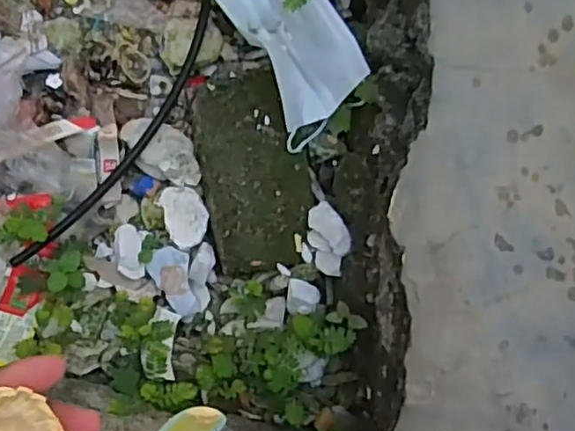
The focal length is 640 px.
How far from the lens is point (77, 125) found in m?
0.501

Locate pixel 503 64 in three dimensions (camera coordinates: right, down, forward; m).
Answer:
(0.134, -0.096, 0.434)

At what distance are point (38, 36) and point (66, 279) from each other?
216mm

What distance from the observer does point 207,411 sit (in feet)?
1.269

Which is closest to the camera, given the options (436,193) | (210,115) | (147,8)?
(436,193)

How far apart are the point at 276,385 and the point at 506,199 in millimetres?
213

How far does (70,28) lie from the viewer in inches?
21.27

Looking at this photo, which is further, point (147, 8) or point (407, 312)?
point (147, 8)

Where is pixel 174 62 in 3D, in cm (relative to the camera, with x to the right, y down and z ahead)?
(-9.5, -12.7, 53.0)

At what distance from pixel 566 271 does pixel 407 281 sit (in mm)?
102

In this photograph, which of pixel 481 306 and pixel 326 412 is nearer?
pixel 481 306

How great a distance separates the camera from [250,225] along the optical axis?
1.660 ft

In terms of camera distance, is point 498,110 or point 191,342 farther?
point 191,342

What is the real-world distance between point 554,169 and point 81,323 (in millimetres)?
368

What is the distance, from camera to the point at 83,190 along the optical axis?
0.498m

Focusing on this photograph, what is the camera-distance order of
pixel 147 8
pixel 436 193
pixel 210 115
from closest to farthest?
pixel 436 193 < pixel 210 115 < pixel 147 8

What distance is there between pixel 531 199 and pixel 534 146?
3.4 centimetres

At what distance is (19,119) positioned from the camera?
0.479 m

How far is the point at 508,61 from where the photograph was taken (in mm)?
435

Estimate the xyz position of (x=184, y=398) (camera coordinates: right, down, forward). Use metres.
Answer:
(-0.075, 0.132, 0.453)

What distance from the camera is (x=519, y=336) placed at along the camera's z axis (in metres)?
0.432

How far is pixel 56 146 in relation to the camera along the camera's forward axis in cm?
49.7

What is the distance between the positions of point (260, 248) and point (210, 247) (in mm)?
43
